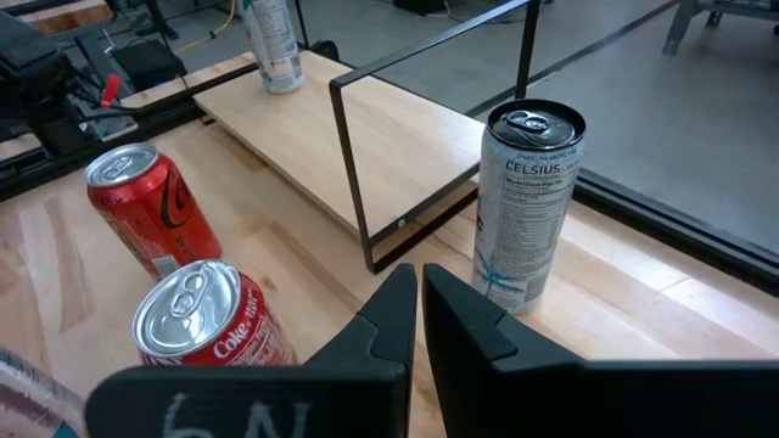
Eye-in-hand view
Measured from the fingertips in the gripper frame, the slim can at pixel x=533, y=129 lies 7.0 centimeters right, 2.4 centimeters up and 12.5 centimeters forward.
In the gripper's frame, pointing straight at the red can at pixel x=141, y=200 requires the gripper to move down.
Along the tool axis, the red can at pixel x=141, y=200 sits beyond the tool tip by 18.3 centimeters.
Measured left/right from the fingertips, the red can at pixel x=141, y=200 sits 19.4 centimeters left.
